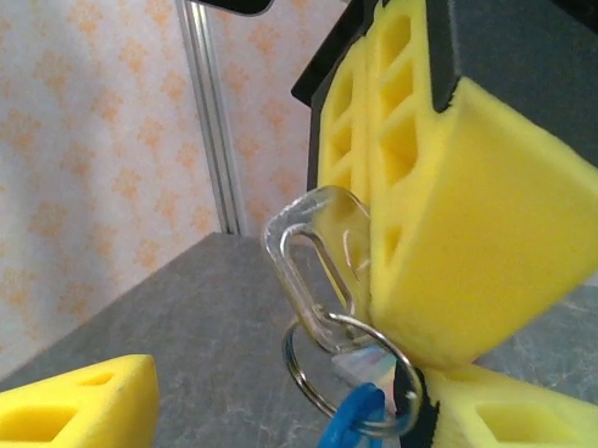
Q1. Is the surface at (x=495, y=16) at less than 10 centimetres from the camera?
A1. Yes

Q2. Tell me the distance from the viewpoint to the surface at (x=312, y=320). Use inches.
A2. Approx. 2.7 inches

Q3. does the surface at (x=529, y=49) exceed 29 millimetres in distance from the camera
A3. Yes

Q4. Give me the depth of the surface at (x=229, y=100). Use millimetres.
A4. Approx. 847 millimetres

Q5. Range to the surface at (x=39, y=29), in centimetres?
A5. Approx. 58.0 centimetres

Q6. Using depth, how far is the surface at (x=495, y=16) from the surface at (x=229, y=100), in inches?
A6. Approx. 32.0 inches

